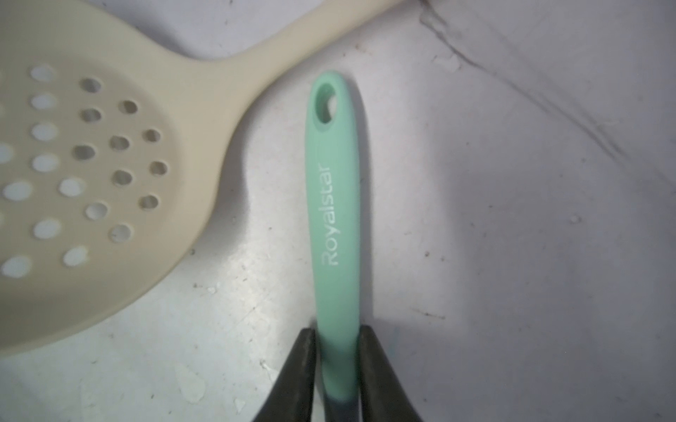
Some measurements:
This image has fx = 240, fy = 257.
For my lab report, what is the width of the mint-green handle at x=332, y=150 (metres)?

Around 0.018 metres.

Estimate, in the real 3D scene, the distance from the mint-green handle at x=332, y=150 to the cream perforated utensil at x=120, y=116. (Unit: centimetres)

Around 7.9 centimetres.

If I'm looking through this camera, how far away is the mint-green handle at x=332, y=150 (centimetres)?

Around 8.3 centimetres.

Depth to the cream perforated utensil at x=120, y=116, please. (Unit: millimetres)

Around 87 millimetres.

